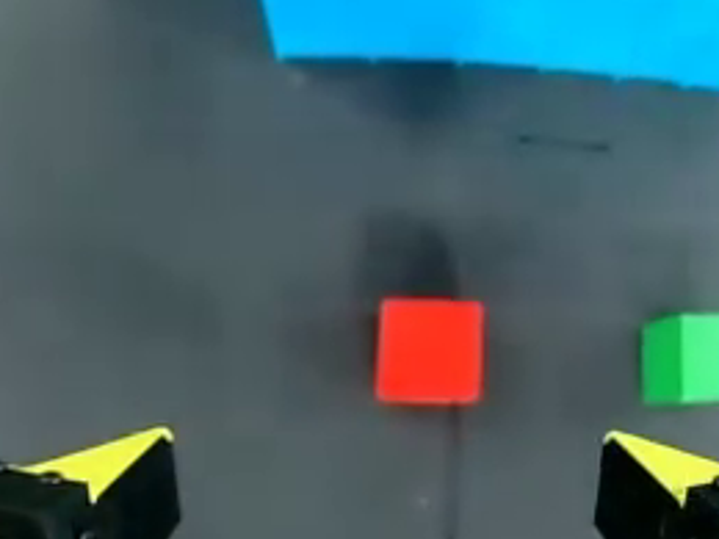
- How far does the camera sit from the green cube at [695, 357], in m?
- 0.173 m
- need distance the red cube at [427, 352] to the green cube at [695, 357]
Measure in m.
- 0.091 m
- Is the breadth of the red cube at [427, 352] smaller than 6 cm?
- yes
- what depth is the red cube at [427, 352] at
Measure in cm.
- 16.9 cm
